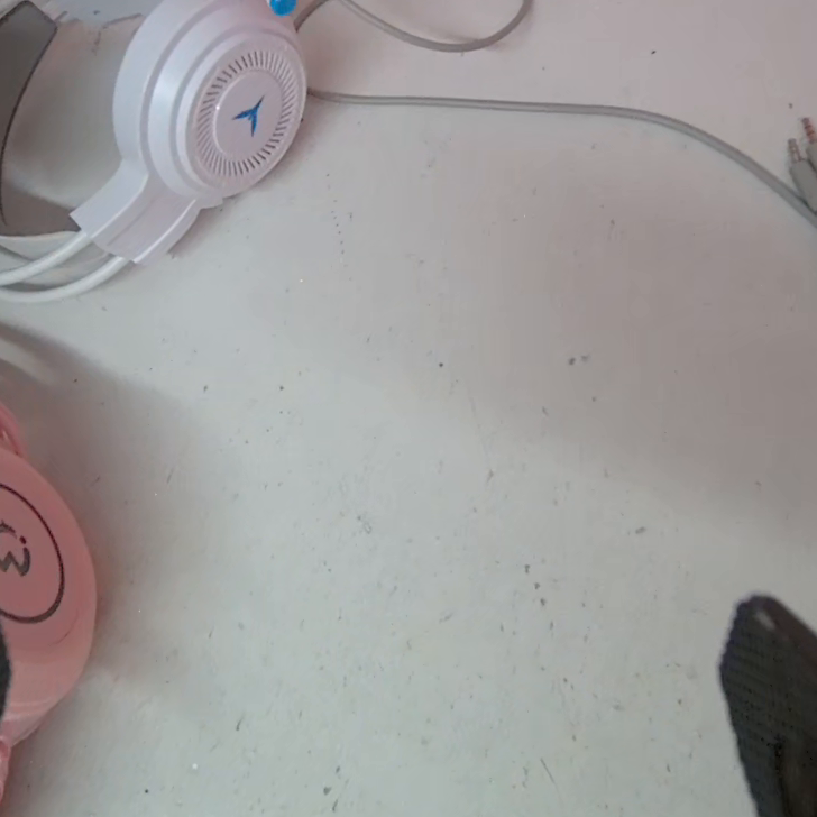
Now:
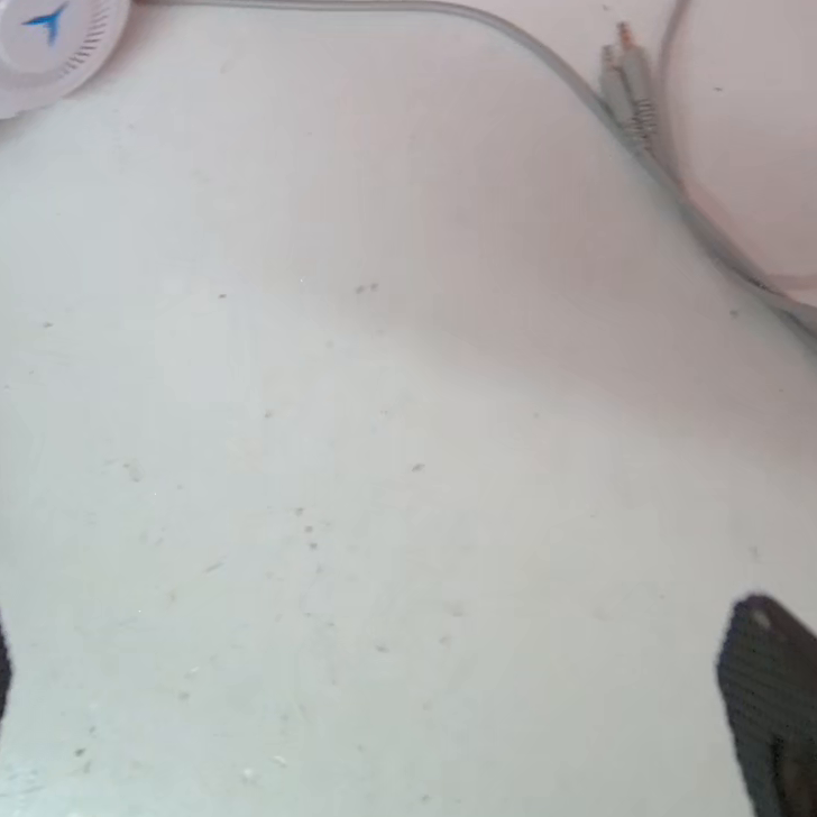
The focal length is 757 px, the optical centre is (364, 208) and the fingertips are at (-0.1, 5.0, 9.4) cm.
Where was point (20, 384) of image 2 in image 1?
[256, 440]
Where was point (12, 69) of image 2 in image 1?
[226, 158]
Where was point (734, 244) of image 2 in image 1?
out of view
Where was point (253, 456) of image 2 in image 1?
[477, 513]
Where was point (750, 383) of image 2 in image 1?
out of view
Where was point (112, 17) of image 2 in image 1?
[294, 109]
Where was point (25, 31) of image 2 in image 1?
[234, 125]
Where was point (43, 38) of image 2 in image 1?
[247, 130]
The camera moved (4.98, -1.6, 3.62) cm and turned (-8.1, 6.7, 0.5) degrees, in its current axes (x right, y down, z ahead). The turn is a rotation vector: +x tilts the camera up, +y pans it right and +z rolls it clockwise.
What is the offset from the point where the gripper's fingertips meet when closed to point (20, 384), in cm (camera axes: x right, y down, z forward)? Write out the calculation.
In image 1: (256, 440)
Lens distortion: small
With the camera's turn undone = (256, 440) rotated by (8.1, -6.7, -0.5) degrees = (170, 332)
Parallax in x = 170 - 20 = 150 px
Pixels from centre = 170 - 364 = -194 px
Depth = (focal length · move right - pixels from centre · move ahead) / parallax = (757 · 4.98 - (-194) · 3.62) / 150 = (3769.86 - (-702.28)) / 150 = 4472.14 / 150 = 29.8 cm
Right of the camera ≈ -13.5 cm
Down from the camera ≈ 6.5 cm
From the fingertips = (right, down, depth) - fingertips = (-13.5, 6.5, 29.8) - (-0.1, 5.0, 9.4) = (-13.4, 1.5, 20.4) cm
Would closing now pinch that exact spot? no
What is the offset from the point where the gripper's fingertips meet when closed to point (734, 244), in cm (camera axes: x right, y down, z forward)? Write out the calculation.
In image 1: out of view, so can't triangulate
Depth by eye ≈ 27.2 cm
Right of the camera = (x - centre x) · depth / focal length = (734 - 364) · 27.2 / 757 = 13.3 cm
Down from the camera = (y - centre y) · depth / focal length = (244 - 208) · 27.2 / 757 = 1.3 cm
From the fingertips = (right, down, depth) - fingertips = (13.3, 1.3, 27.2) - (-0.1, 5.0, 9.4) = (13.4, -3.7, 17.8) cm
Would closing now pinch that exact spot? no
